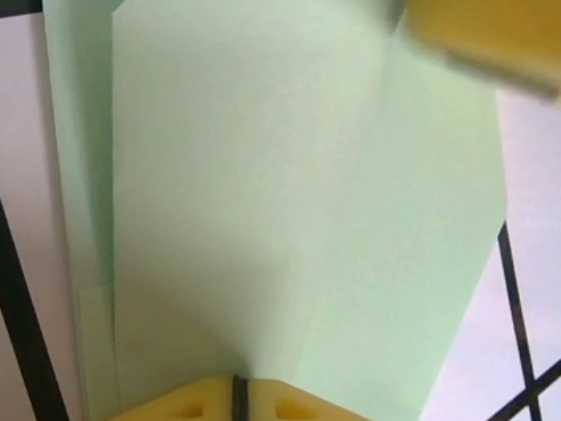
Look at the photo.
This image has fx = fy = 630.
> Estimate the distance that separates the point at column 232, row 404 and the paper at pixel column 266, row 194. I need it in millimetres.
32
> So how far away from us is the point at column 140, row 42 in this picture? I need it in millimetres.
86
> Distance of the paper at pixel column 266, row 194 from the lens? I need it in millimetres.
98
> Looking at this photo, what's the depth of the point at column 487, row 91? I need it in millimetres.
136
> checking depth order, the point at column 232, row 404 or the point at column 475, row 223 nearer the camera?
point at column 232, row 404
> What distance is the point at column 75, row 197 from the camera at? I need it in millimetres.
82
